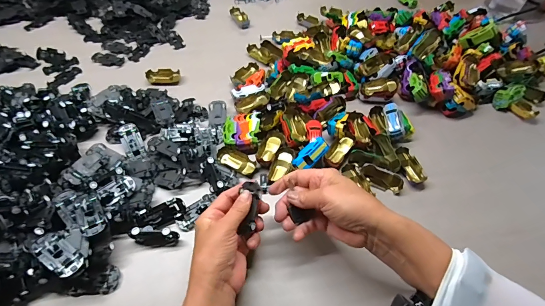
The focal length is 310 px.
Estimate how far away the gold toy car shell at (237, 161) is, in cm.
49.7
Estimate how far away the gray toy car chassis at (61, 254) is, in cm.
36.6
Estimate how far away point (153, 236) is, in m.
0.406
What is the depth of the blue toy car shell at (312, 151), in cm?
48.2
